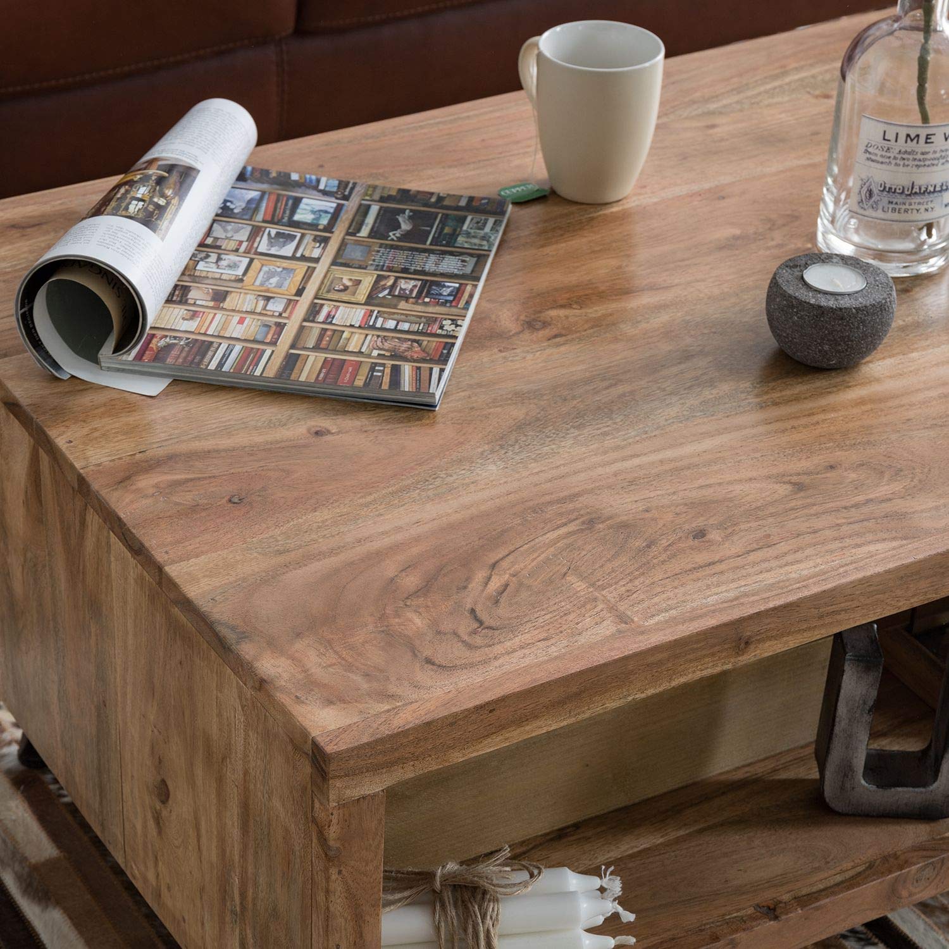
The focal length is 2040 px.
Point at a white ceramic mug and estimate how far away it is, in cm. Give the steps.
Position in the image: (593, 104)
Edge pixels: (593, 20), (595, 202)
Span in pixels = sqrt((595 - 593)^2 + (202 - 20)^2) = 182 px
Physical span ≈ 10.7 cm
Depth = focal length * physical span / span in pixels = 2040 * 10.7 / 182 = 119.9 cm
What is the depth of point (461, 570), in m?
0.93
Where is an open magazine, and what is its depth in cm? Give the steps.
Position in the image: (259, 277)
Edge pixels: (28, 273), (483, 277)
Span in pixels = sqrt((483 - 28)^2 + (277 - 273)^2) = 455 px
Physical span ≈ 24.5 cm
Depth = focal length * physical span / span in pixels = 2040 * 24.5 / 455 = 109.8 cm
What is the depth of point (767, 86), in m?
1.37
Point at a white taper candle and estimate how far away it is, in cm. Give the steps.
Position in the image: (510, 916)
Edge pixels: (383, 929), (614, 906)
Span in pixels = sqrt((614 - 383)^2 + (929 - 906)^2) = 232 px
Physical span ≈ 11.9 cm
Depth = focal length * physical span / span in pixels = 2040 * 11.9 / 232 = 104.6 cm
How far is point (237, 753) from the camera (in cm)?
95.5
